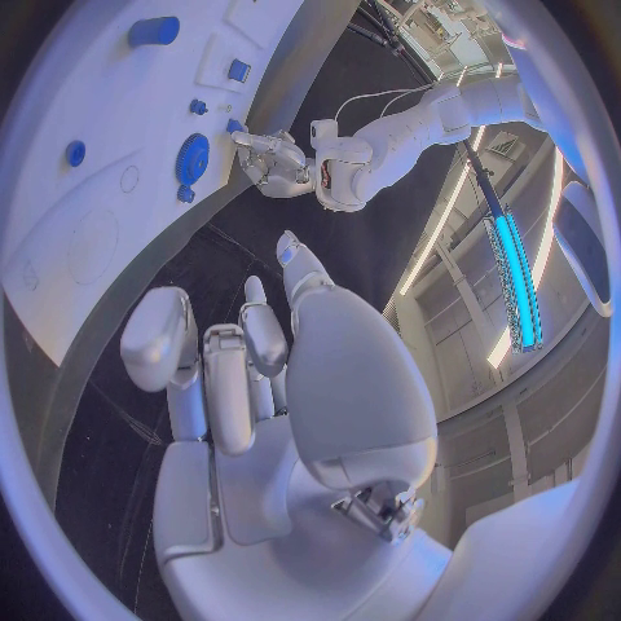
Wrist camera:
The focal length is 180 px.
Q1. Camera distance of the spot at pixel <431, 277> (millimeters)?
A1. It's 2620 mm away.

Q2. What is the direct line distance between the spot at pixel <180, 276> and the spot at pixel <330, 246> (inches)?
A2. Somewhere around 34.6 in.

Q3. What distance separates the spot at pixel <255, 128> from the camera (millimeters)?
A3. 309 mm from the camera.

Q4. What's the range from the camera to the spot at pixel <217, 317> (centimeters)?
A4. Depth: 74.2 cm.

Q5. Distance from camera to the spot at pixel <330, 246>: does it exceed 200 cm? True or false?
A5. false

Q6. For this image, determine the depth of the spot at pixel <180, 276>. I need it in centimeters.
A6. It's 67.4 cm away.

